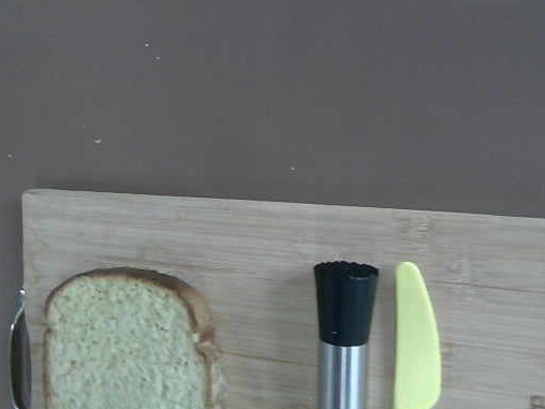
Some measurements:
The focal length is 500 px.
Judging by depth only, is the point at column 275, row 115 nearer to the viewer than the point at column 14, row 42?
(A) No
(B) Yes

B

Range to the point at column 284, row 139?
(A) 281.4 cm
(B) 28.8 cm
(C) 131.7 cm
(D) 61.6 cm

B

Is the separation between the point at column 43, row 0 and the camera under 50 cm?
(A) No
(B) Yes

B

